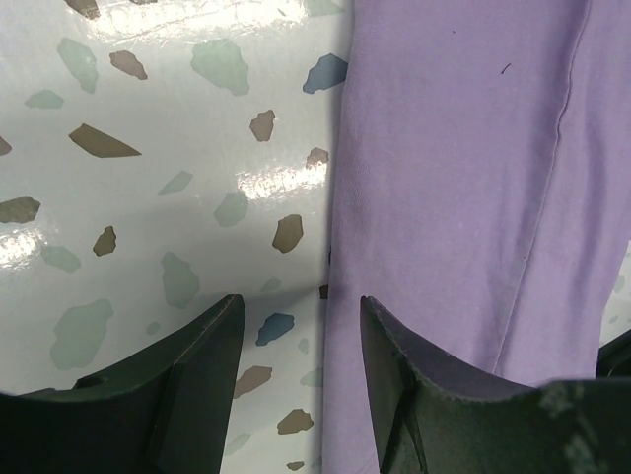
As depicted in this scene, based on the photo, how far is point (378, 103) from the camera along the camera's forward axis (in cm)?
15.1

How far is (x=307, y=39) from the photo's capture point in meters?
0.132

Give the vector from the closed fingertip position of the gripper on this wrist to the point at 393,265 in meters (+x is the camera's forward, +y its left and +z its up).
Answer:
(0.034, -0.042, 0.013)

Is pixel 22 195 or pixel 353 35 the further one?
pixel 353 35

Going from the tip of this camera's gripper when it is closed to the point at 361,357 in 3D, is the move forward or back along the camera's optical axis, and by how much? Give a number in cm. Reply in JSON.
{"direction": "forward", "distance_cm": 4.3}

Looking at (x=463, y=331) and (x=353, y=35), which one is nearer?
(x=353, y=35)

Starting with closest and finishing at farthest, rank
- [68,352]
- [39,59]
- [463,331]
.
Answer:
[39,59], [68,352], [463,331]

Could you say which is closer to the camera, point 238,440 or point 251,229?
point 251,229

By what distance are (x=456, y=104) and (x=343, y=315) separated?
0.107m

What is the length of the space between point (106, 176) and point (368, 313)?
0.304ft

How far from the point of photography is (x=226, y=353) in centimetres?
11.8

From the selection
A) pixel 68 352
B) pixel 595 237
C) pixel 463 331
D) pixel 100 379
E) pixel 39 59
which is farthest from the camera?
pixel 595 237

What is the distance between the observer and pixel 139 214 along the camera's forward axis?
12.6 centimetres

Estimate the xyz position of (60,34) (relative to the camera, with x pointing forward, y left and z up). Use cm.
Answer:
(10.2, 7.0, 5.5)

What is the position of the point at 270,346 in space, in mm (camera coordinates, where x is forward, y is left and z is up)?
(166, 22, -46)

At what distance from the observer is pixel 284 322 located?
16.5 centimetres

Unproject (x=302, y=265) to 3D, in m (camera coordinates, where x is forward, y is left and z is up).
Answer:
(0.160, 0.008, -0.010)

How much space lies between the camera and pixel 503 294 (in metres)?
0.229

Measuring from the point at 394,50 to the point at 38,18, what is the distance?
0.373ft

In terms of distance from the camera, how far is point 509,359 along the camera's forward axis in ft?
0.833

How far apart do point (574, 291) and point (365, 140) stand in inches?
8.15

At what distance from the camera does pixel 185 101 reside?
4.77 inches

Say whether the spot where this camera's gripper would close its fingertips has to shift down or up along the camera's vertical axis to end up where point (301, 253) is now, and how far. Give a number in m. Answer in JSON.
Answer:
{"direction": "up", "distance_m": 0.019}

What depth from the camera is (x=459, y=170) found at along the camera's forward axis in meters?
0.182

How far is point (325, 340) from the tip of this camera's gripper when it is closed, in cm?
3.8

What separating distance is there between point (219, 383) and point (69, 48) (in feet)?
0.334

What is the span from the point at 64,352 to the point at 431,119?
16.6 cm
